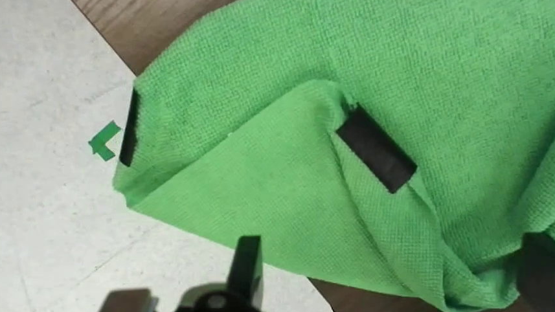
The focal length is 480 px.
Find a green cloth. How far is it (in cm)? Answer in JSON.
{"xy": [478, 54], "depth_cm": 24.1}
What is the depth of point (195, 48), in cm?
23.4
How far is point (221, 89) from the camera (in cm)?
24.4
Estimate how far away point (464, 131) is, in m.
0.26
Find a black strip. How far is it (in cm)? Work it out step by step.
Position in the image: (360, 132)
Edge pixels: (347, 119), (406, 181)
Apparent size = sqrt((406 - 347)^2 + (181 - 119)^2) = 86 px
Real size: about 4.5 cm
Distance = focal length * real size / apparent size = 480 * 4.5 / 86 = 25.1 cm
